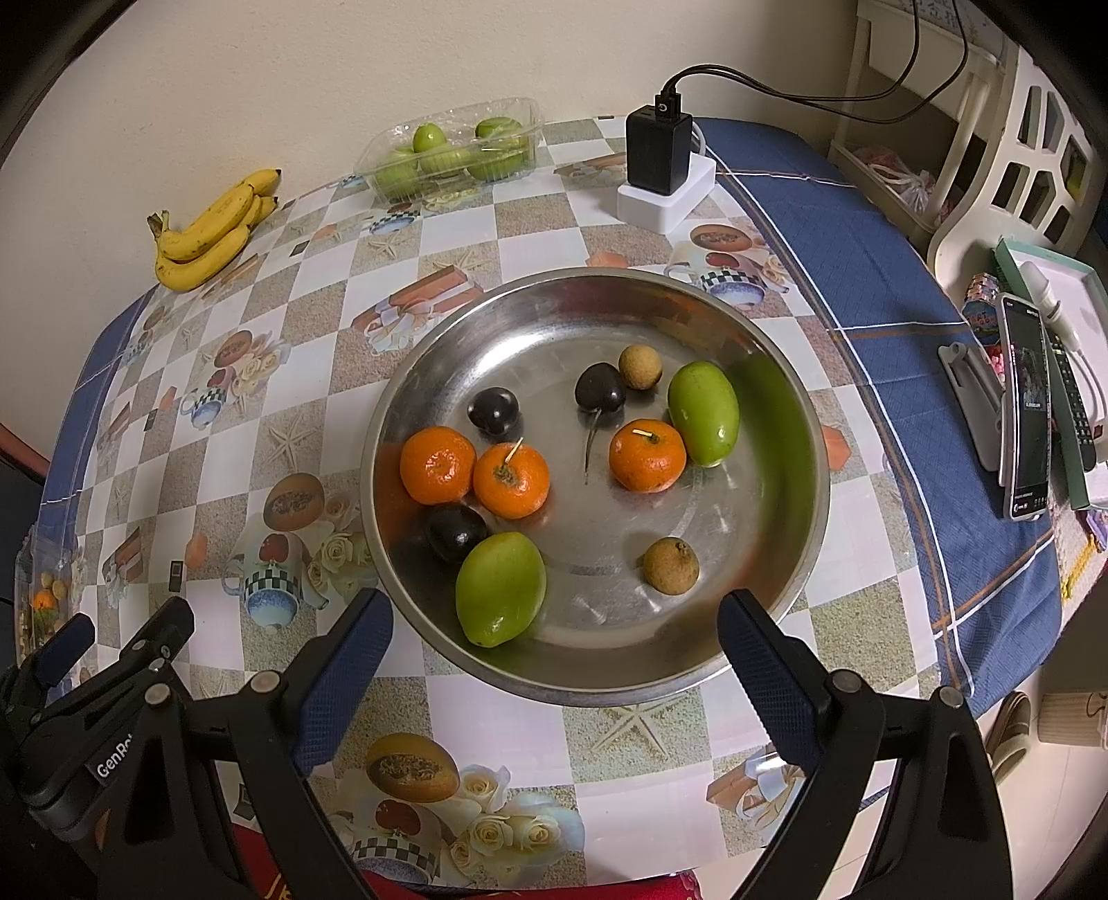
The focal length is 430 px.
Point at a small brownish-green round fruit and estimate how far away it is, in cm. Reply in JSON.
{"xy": [671, 567], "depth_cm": 18.1}
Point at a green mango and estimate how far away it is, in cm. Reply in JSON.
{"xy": [701, 395], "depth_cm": 19.4}
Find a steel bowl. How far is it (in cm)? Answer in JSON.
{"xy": [606, 639], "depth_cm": 18.7}
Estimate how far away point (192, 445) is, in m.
0.266
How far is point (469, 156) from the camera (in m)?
0.301
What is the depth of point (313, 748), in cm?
6.0
